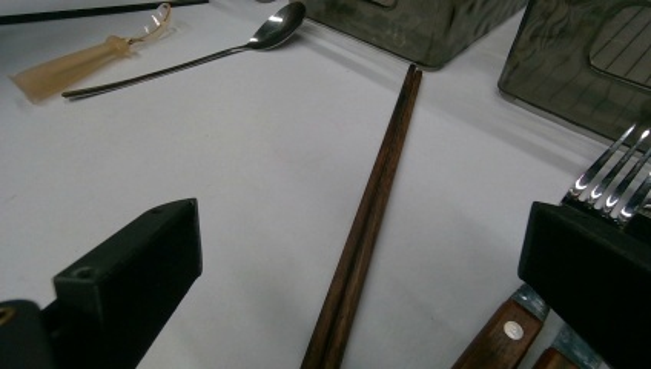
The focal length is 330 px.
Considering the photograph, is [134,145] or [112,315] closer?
[112,315]

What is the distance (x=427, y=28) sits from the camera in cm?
19.9

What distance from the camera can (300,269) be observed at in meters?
0.14

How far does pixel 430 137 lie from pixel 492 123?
0.04 meters

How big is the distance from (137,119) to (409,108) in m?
0.17

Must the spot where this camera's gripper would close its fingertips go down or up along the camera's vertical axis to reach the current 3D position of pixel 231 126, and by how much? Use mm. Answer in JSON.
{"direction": "up", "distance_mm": 44}

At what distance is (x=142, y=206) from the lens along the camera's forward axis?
0.17 m

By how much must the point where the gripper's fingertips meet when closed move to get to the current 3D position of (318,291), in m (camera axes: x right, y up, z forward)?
(-0.011, -0.034, 0.020)

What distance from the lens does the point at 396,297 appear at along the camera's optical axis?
128mm

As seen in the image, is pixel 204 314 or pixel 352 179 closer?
pixel 204 314

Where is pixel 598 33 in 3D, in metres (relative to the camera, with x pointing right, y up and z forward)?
(0.119, 0.066, 0.144)

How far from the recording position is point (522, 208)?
147 millimetres

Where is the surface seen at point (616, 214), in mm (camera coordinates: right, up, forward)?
(123, -12, 139)

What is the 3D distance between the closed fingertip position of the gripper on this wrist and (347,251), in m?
0.04

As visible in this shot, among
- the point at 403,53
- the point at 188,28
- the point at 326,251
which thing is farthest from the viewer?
the point at 188,28

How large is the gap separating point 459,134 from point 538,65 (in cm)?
5.2

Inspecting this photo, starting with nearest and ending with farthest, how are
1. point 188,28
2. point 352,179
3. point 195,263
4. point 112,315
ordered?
point 112,315
point 195,263
point 352,179
point 188,28

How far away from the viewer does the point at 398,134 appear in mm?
181

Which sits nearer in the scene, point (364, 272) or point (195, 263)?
point (195, 263)

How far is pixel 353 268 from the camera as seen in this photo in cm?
13.6

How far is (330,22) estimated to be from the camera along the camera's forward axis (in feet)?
0.84

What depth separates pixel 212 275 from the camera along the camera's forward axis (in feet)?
0.46

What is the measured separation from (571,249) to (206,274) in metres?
0.13

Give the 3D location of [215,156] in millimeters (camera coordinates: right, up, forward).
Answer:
(-61, 17, 186)

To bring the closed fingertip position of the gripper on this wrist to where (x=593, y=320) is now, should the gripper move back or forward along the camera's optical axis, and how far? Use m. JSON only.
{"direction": "back", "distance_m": 0.045}

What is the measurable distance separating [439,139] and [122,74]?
0.766 feet

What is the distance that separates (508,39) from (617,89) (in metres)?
0.10
